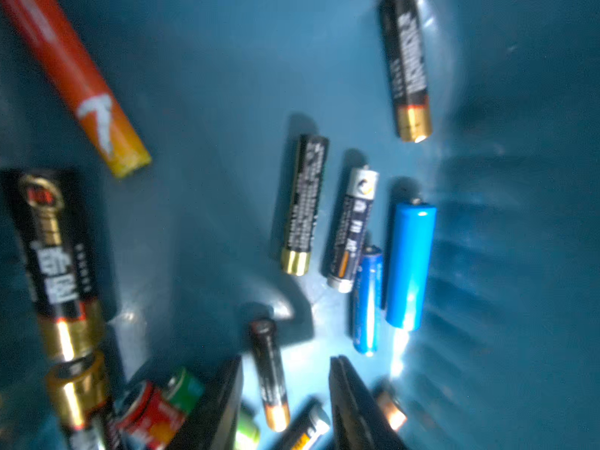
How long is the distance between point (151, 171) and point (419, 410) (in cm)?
15.0

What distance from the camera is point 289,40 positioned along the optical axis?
0.077m

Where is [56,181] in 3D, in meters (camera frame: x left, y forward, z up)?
(0.061, 0.061, 0.010)

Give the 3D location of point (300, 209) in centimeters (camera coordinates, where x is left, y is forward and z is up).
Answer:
(0.0, 8.2, 0.5)

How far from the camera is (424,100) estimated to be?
88 mm

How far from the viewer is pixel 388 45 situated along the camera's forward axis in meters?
0.085

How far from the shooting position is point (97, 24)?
0.061m

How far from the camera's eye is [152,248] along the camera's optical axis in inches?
3.01

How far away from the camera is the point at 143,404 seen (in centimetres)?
7.5

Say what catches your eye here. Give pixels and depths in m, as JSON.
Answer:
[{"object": "slim black battery", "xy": [270, 374], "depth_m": 0.094}]

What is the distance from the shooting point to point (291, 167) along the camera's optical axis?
86 mm

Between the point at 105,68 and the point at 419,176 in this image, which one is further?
the point at 419,176

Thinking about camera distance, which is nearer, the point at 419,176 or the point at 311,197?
the point at 311,197

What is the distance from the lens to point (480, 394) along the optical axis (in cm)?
9.5

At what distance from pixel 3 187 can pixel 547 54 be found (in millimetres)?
145

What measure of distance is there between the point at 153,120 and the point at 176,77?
0.013 meters

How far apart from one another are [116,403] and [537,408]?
0.444 feet
